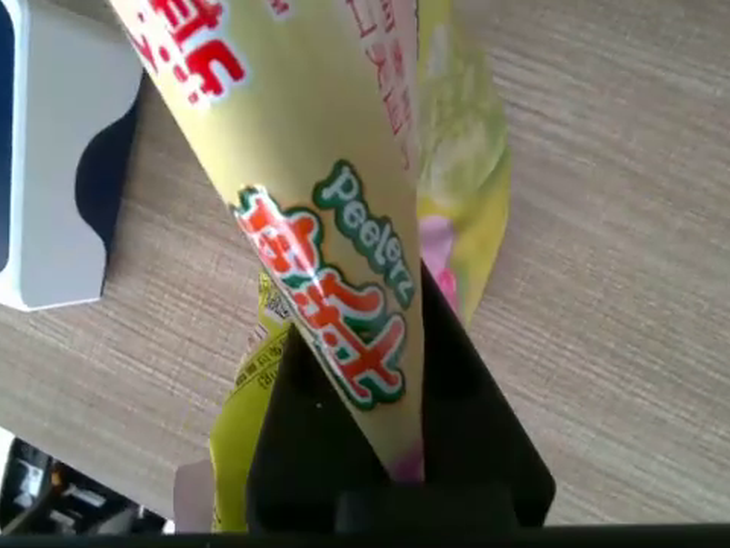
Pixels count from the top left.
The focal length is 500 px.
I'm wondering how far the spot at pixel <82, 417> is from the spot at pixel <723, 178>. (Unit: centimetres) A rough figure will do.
28
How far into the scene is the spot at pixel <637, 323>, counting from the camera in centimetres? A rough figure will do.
19
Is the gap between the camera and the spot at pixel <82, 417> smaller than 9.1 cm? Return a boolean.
false
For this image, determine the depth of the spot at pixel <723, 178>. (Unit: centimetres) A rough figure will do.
18
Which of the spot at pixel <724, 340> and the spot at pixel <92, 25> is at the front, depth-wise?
spot at pixel <92, 25>
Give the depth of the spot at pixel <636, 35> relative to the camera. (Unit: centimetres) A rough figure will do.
18
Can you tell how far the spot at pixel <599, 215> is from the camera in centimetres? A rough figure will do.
19
